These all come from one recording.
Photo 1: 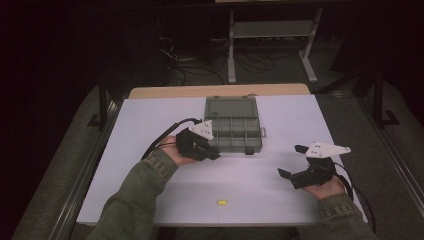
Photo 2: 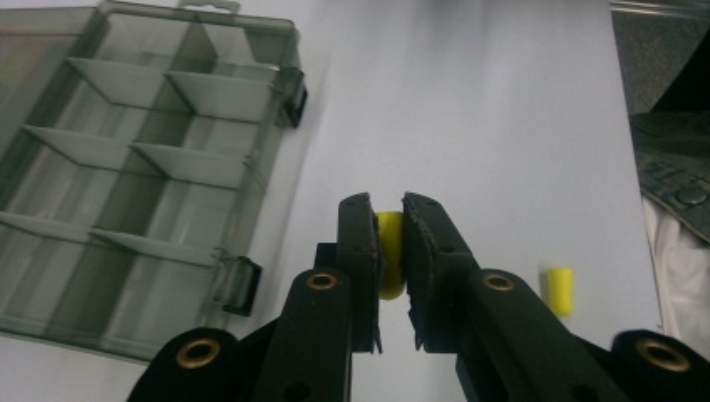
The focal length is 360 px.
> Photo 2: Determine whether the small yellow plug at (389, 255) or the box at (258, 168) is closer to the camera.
the small yellow plug
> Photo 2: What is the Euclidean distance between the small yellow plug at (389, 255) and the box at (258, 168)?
approx. 13.0 centimeters
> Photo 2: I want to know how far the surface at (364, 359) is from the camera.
approx. 18.9 centimeters
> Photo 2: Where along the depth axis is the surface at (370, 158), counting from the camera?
approx. 23.2 centimeters
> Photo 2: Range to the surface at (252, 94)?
approx. 21.3 centimeters
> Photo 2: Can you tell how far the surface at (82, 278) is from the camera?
approx. 17.0 centimeters
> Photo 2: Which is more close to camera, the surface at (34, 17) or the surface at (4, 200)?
the surface at (4, 200)
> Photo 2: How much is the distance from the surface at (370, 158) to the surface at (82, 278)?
approx. 16.4 centimeters
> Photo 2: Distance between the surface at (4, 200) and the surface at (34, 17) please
approx. 15.7 centimeters
